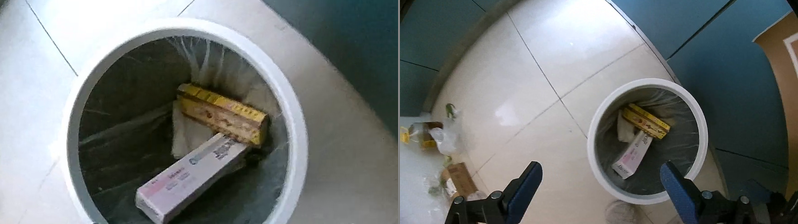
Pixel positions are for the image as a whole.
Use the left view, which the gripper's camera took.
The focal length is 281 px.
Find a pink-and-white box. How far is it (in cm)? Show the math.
Pixel: (193, 178)
Opposite edges: (181, 158), (206, 191)
Size in the image = sqrt((206 - 181)**2 + (191 - 158)**2) = 41 px
Physical size ~ 4.6 cm
Depth = focal length * physical size / size in the image = 281 * 4.6 / 41 = 31.5 cm
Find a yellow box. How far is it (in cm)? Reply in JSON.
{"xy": [224, 112], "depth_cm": 32.7}
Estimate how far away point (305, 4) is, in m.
0.272
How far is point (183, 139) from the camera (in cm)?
37.2
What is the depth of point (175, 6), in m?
0.445
